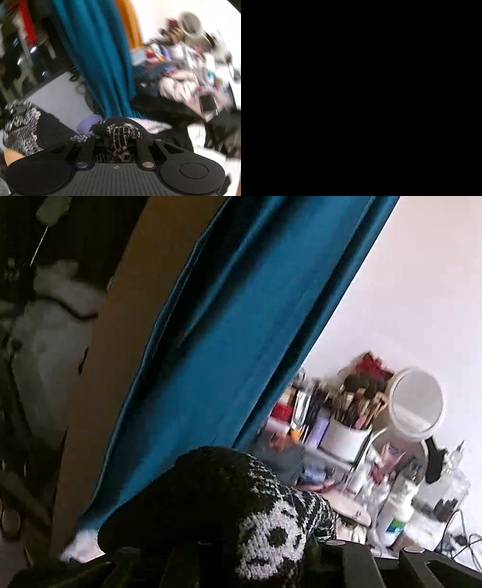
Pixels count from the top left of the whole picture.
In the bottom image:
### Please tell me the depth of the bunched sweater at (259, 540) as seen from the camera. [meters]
0.086 m.

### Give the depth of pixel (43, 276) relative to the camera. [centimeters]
163.6 cm.

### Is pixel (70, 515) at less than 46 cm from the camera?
No.

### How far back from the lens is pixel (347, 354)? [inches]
43.3 in.

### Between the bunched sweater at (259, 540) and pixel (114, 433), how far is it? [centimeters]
54.3 cm.

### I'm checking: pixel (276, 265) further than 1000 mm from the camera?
No.

